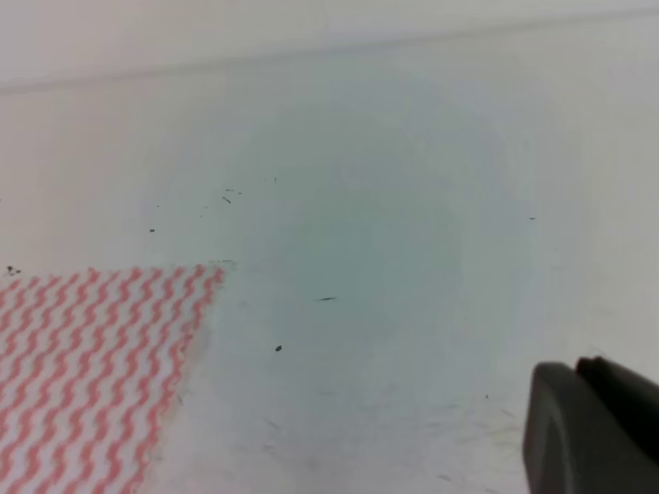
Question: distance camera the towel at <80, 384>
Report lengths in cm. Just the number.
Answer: 34.0

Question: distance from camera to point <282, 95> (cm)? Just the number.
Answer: 61.5

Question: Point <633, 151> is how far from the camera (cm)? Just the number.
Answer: 45.3

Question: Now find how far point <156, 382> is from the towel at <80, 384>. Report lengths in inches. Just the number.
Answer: 1.6

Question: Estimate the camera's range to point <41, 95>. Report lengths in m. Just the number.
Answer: 0.713

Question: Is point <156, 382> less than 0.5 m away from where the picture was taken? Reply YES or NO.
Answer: YES

